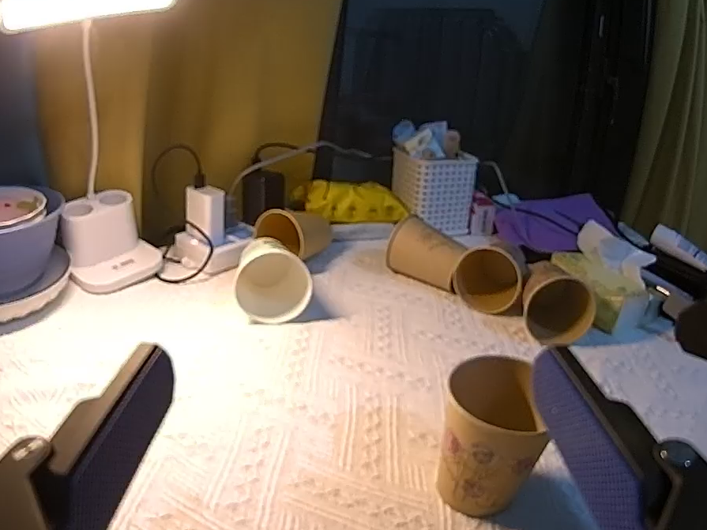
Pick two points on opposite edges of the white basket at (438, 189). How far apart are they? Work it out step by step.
Real span ≈ 11.6 cm
Edge pixels: (393, 189), (472, 194)
Span in the image = sqrt((472 - 393)^2 + (194 - 189)^2) = 79 px
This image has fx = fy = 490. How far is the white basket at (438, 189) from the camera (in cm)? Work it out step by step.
Depth = focal length * real span / span in the image = 490 * 11.6 / 79 = 71.9 cm
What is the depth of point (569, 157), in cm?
119.2
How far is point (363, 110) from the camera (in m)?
0.80
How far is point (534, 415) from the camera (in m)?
0.27
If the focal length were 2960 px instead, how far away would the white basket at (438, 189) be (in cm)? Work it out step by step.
Depth = focal length * real span / span in the image = 2960 * 11.6 / 79 = 434.6 cm
